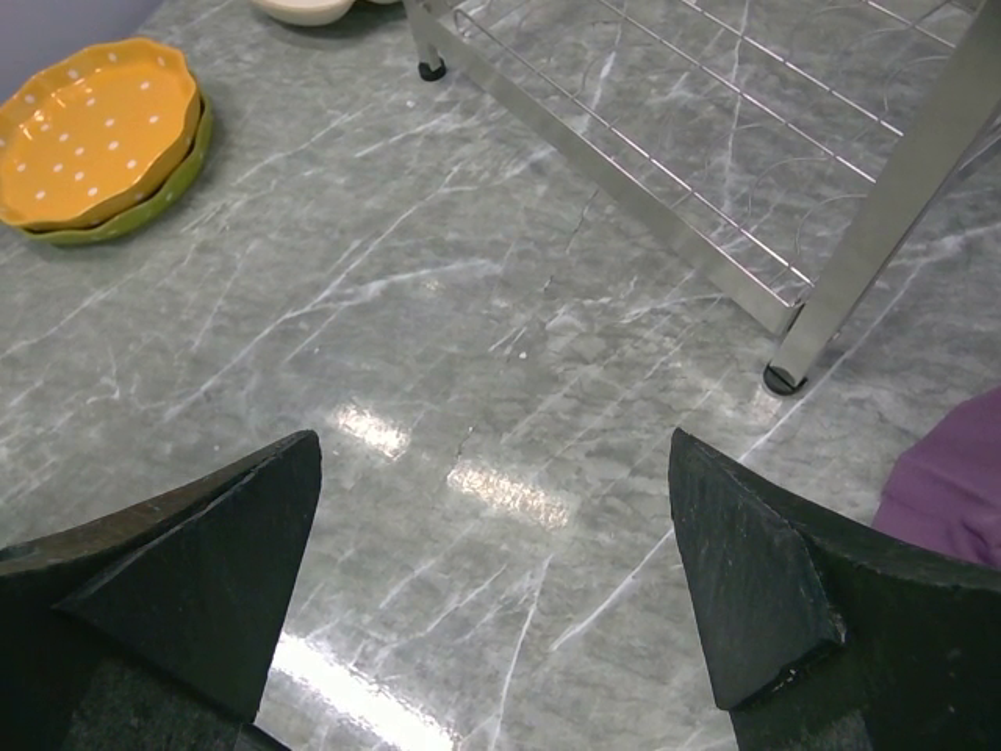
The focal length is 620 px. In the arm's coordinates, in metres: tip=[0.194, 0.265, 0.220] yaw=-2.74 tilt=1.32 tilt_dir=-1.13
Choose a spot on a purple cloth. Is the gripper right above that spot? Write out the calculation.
Purple cloth: pixel (940, 504)
Where the gripper would land: (566, 571)
Gap right in the image ≈ 0.197 m
Gap up in the image ≈ 0.028 m
Image right, in the arm's axes = (cos(yaw), sin(yaw)) = (cos(-2.74), sin(-2.74)) = (-0.920, -0.391)
Image up, in the arm's axes = (-sin(yaw), cos(yaw)) = (0.391, -0.920)
Move = gap right × image right + gap up × image up = 0.197 × (-0.920, -0.391) + 0.028 × (0.391, -0.920) = (-0.170, -0.103) m
New position = tip + move = (0.194, 0.265) + (-0.170, -0.103) = (0.024, 0.162) m
Length of the move = √((-0.170)² + (-0.103)²) = 0.199 m
Lined up (within 0.02 m)? 0.199 ≥ 0.02, so no
